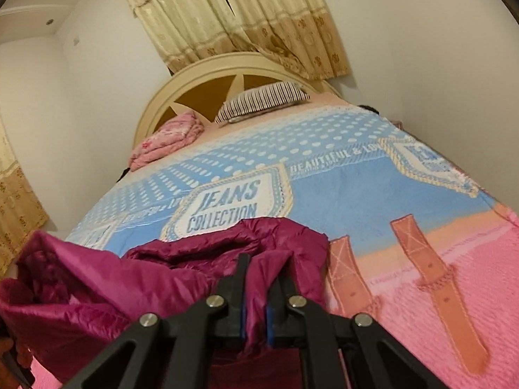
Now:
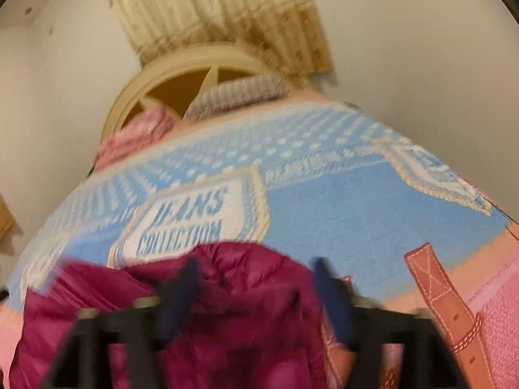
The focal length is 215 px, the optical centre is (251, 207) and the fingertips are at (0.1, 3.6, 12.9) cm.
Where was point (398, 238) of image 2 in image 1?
[387, 211]
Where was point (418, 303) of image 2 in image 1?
[398, 254]
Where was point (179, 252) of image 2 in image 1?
[224, 226]
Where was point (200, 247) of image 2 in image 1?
[243, 222]
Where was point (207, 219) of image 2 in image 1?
[245, 203]
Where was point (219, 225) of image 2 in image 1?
[255, 206]
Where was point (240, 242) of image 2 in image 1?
[273, 217]
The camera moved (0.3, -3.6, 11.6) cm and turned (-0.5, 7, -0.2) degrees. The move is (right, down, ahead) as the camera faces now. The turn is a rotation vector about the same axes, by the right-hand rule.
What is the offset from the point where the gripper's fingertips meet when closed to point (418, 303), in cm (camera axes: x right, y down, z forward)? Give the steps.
Match in image 1: (398, 254)
Lens distortion: too large to triangulate
Estimated depth ≈ 15.7 cm
Right of the camera ≈ 17.4 cm
Down from the camera ≈ 10.1 cm
From the fingertips = (right, down, depth) - fingertips = (17.4, 10.1, 15.7) - (0.1, 3.6, 12.9) = (17.3, 6.5, 2.8) cm
Would the fingertips close on that exact spot? no
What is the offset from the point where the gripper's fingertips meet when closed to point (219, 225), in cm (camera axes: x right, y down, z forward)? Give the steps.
Match in image 1: (255, 206)
Lens distortion: small
Without the rotation = (255, 206) rotated by (0.5, -7, 0.2) degrees = (229, 204)
Disparity in y = 204 - 225 = -21 px
Pixels from centre = 204 - 207 = -3 px
Depth = (focal length · move down - pixels from centre · move ahead) / disparity = (215 · (-3.6) - (-3) · 11.6) / (-21) = (-774 - (-34.8)) / (-21) = -739.2 / (-21) = 35.2 cm
Right of the camera ≈ -5.3 cm
Down from the camera ≈ 3.1 cm
From the fingertips = (right, down, depth) - fingertips = (-5.3, 3.1, 35.2) - (0.1, 3.6, 12.9) = (-5.4, -0.5, 22.3) cm
Would the fingertips close on that exact spot? no
